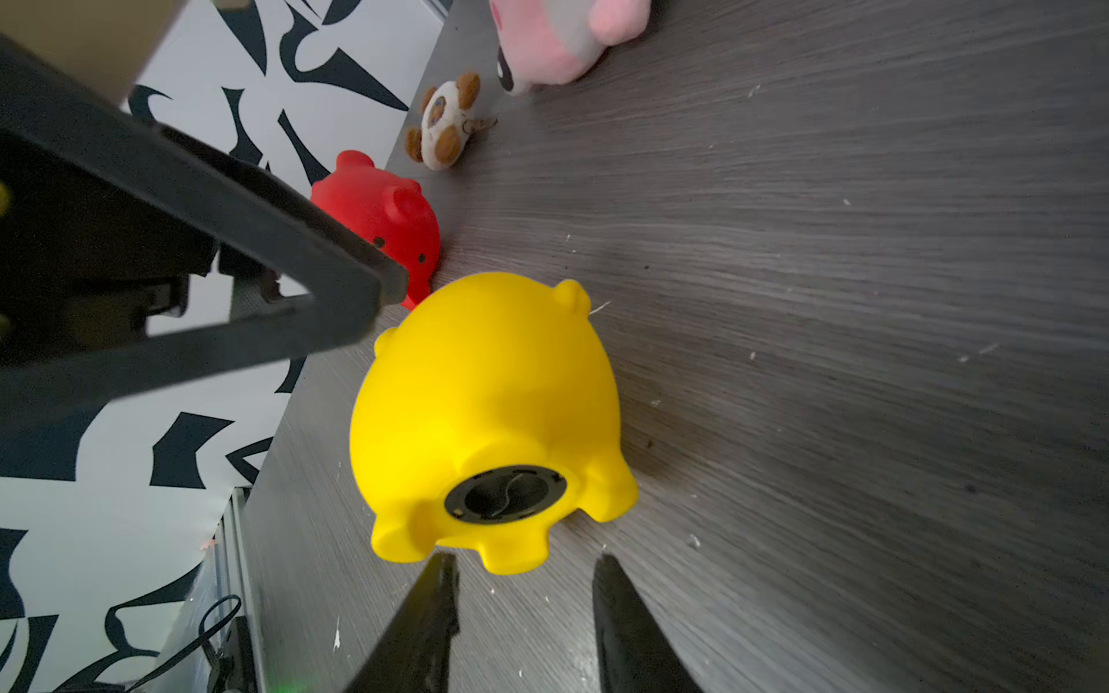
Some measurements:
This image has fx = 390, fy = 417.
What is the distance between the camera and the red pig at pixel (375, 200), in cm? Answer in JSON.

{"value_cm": 29}

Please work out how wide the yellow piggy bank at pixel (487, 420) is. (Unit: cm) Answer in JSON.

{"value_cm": 9}

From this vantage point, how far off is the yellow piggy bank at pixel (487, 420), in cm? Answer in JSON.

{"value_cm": 11}

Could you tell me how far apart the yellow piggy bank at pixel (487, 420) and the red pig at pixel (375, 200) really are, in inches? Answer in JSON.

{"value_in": 9}

